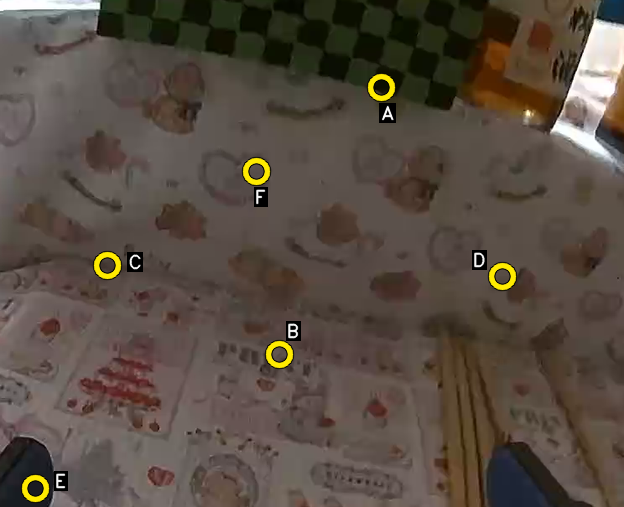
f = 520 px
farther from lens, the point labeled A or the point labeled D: the point labeled D
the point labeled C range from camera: 29.4 cm
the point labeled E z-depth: 8.7 cm
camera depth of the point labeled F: 26.5 cm
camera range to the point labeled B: 27.5 cm
